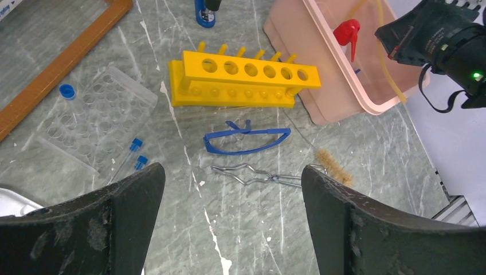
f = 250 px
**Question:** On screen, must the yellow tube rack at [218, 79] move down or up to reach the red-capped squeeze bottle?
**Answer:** up

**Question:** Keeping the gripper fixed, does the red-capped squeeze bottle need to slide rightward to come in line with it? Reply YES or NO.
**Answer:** NO

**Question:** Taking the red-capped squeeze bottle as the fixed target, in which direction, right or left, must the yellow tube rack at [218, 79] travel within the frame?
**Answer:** right

